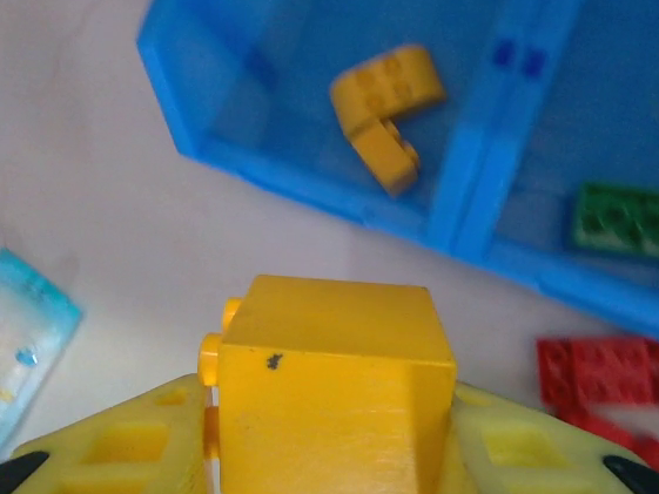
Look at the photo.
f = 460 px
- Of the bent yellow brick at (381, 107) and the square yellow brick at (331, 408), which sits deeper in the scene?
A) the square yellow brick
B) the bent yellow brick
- B) the bent yellow brick
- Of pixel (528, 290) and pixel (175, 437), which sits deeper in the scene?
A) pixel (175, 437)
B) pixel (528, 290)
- B) pixel (528, 290)
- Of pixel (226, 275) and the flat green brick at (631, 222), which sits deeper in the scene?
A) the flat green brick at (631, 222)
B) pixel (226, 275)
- B) pixel (226, 275)
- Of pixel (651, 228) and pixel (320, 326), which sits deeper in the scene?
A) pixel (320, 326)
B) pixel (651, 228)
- B) pixel (651, 228)
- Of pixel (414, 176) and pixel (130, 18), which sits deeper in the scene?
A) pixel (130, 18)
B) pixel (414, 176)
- A) pixel (130, 18)
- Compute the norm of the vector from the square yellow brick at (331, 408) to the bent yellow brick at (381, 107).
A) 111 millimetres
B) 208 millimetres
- B) 208 millimetres
